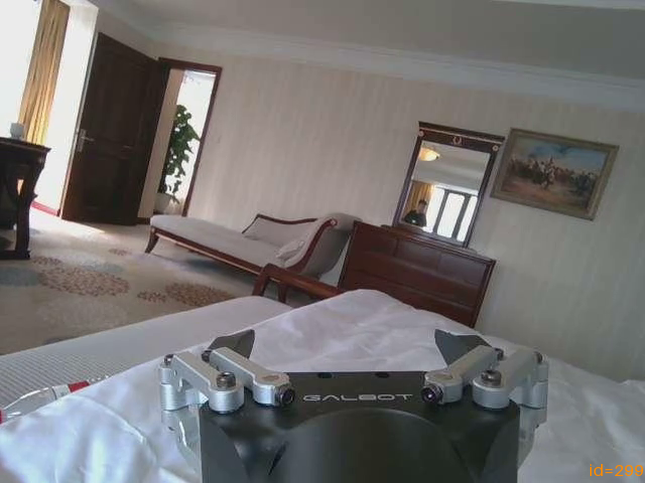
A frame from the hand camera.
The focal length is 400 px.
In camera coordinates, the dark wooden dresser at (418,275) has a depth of 314 cm.
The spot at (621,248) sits 304 cm from the camera.
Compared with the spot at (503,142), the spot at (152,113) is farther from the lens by 131 cm.
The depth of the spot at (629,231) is 302 cm.
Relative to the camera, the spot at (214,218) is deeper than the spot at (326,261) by 85 cm.
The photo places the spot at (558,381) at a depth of 121 cm.
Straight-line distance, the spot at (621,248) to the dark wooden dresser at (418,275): 156 cm.
